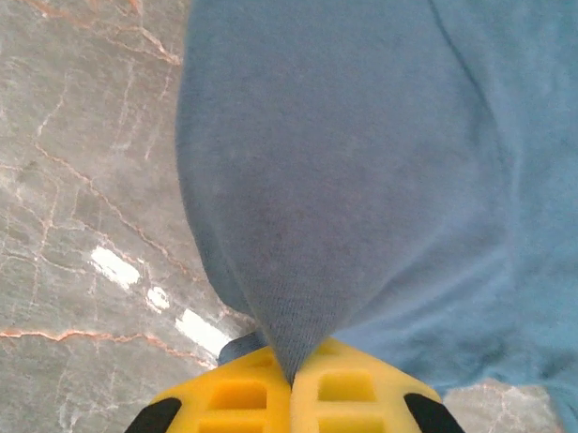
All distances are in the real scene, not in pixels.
The estimated distance from point 10,423 to point 254,184 is 5.8 inches.
Point 10,423 lies at roughly 6.2 inches from the camera.
From the look of it, point 250,25 is 5.0 inches from the camera.
From the lens, point 470,17 is about 5.2 inches away.
The depth of point 254,184 is 5.3 inches.
